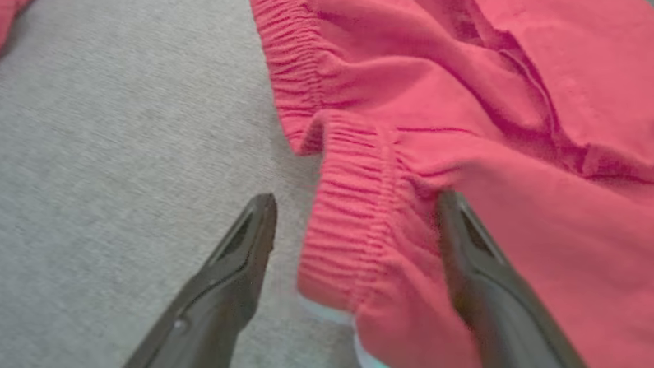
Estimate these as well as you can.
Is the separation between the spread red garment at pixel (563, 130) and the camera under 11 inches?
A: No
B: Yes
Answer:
B
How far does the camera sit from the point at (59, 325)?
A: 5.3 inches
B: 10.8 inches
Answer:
A
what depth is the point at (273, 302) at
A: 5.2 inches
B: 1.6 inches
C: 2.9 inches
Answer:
A
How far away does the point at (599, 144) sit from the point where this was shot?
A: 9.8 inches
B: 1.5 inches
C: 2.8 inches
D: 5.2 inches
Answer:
D
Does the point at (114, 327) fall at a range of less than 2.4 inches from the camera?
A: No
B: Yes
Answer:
A
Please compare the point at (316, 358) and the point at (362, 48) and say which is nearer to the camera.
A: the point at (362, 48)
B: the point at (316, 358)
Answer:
B
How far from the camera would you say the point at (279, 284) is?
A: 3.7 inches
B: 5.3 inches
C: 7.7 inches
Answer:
B
